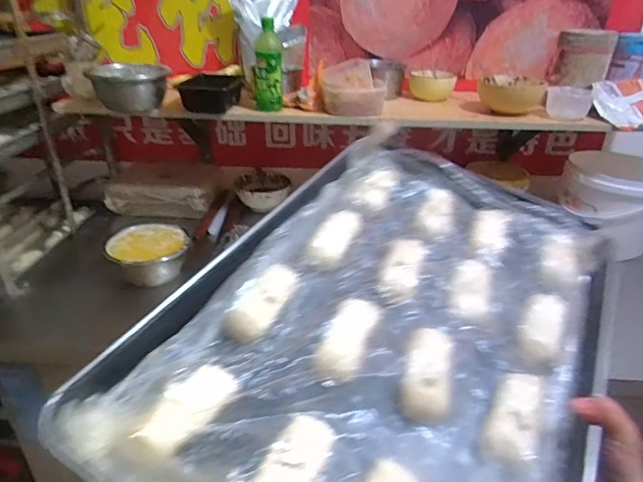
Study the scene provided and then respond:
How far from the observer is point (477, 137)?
4.869 feet

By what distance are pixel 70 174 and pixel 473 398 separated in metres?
1.561

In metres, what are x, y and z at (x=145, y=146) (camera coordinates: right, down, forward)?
(-0.618, -0.332, 1.563)

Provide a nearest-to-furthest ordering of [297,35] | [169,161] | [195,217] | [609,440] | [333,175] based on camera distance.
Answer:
[609,440] < [333,175] < [297,35] < [195,217] < [169,161]

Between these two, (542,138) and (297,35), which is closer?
(297,35)

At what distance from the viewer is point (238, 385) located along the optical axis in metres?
0.402

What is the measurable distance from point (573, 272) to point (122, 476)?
55.8 cm

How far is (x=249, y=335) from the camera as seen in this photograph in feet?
1.491

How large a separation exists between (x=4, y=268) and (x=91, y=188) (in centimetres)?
63.4

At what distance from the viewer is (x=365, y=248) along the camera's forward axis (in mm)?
567

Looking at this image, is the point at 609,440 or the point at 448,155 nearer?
the point at 609,440

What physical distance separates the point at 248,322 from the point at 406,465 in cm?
19.8

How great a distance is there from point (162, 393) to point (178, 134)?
1286mm

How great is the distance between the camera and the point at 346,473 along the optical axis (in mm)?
360

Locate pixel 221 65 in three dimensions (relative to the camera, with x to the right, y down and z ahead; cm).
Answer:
(-31.7, -55.5, 141.1)

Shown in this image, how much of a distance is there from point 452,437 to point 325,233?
278mm

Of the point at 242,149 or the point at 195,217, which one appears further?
the point at 242,149

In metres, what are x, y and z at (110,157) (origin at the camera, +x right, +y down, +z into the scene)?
(-0.748, -0.295, 1.578)

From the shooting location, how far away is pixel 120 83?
1.070 metres

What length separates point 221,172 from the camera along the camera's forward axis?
1537 mm

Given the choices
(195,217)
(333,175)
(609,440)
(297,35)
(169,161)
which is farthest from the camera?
(169,161)

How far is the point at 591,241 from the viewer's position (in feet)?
1.971

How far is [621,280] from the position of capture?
1204 mm
